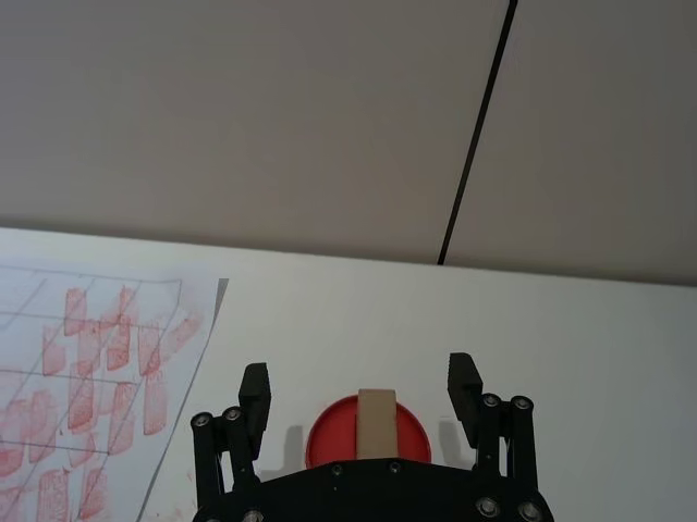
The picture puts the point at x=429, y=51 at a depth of 22.8 centimeters.
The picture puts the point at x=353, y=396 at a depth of 24.5 centimeters.
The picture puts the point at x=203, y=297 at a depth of 29.9 centimeters.
